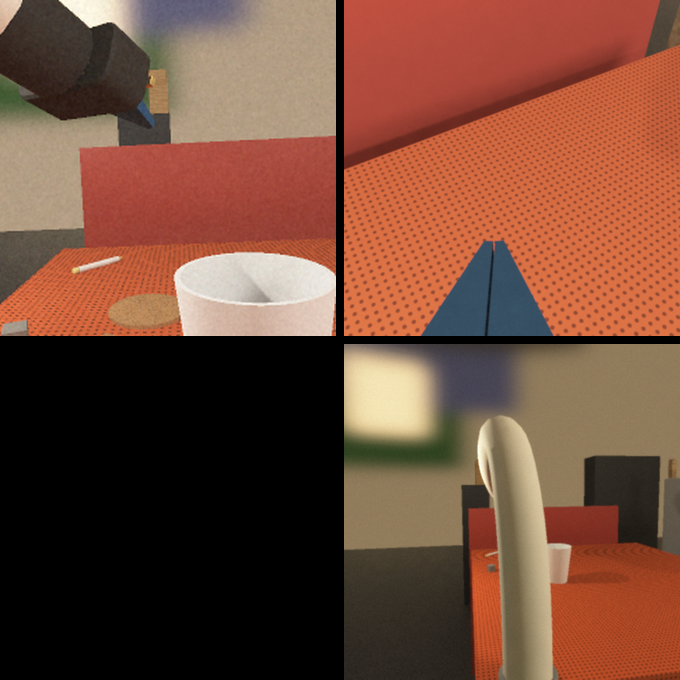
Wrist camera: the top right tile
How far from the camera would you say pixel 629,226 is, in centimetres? ~42.0 cm
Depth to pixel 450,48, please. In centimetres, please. ~69.2 cm
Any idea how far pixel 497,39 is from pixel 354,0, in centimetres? ~25.8 cm
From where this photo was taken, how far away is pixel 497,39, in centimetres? ~73.1 cm
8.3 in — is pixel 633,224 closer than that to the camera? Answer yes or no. no
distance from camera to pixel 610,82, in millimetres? ~601 mm
